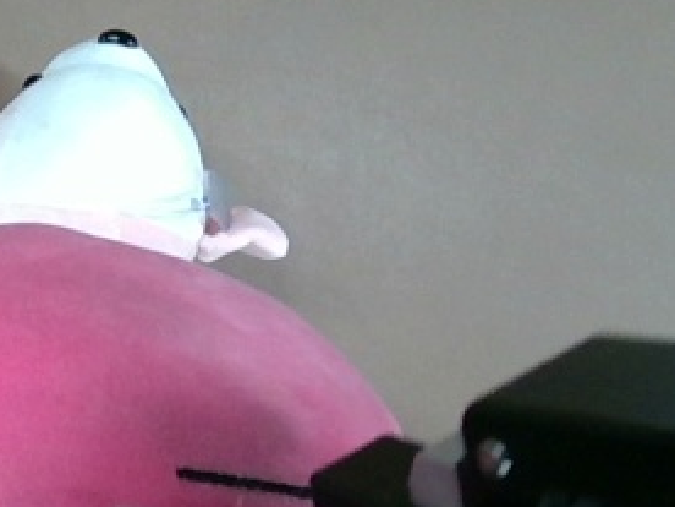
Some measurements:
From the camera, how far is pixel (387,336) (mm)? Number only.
610
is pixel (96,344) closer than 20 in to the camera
Yes
